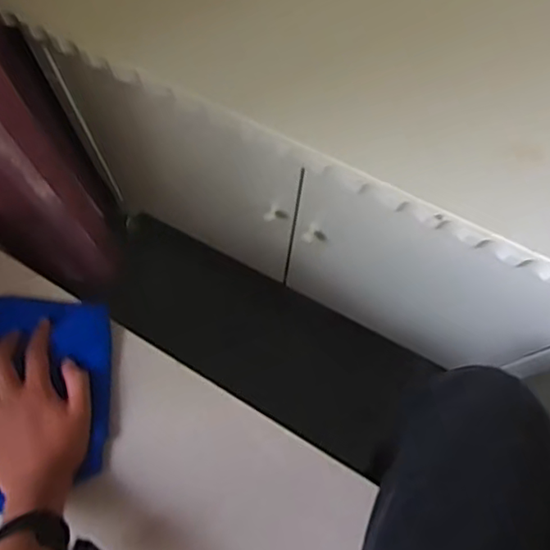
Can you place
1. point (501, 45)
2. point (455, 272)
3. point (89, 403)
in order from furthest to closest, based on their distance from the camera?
point (455, 272)
point (501, 45)
point (89, 403)

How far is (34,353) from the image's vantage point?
597mm

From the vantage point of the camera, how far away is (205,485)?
601 mm

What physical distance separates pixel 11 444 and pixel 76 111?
0.45m

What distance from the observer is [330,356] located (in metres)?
1.21

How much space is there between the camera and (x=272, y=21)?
2.378 ft

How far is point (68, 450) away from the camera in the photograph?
558 mm

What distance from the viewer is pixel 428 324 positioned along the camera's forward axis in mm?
975

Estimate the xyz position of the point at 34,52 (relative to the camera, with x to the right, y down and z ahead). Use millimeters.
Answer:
(-304, -282, 661)

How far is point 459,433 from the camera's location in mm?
573

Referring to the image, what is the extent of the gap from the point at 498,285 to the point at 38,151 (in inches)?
27.00

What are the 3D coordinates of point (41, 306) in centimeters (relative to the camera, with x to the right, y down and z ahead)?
(-25.7, 2.5, 64.0)

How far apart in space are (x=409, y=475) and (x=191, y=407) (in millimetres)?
218

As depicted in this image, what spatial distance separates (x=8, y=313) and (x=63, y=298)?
0.06m

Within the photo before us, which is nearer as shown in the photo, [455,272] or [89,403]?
[89,403]

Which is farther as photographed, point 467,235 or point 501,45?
point 501,45

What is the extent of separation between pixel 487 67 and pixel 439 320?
16.76 inches

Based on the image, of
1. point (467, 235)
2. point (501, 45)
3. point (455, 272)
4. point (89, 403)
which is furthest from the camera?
point (455, 272)

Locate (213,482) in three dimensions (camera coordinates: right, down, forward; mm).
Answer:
(-59, 188, 602)

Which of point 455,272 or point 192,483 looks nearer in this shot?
point 192,483

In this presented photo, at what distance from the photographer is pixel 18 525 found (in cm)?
48.9

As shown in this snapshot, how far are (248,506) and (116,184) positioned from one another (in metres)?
0.62

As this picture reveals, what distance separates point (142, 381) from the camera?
621 mm
